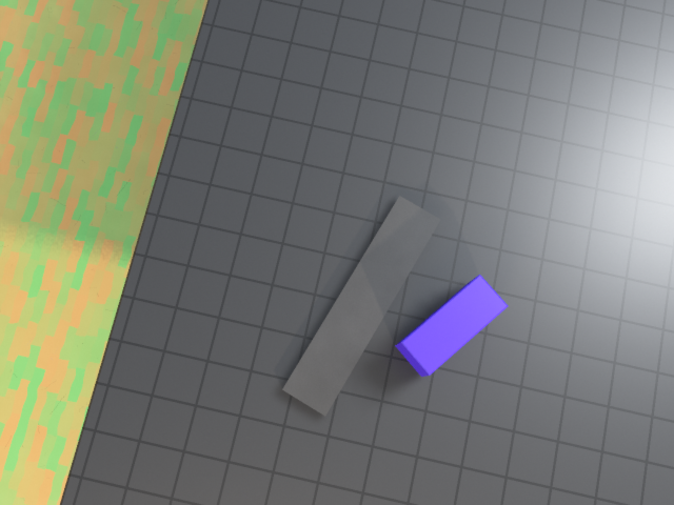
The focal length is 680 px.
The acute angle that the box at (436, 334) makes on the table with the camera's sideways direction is 40°.
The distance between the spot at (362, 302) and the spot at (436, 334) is 0.058 m.
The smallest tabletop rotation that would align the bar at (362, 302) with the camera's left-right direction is 59°.
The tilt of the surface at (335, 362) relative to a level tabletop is 0°.
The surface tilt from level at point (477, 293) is 0°.
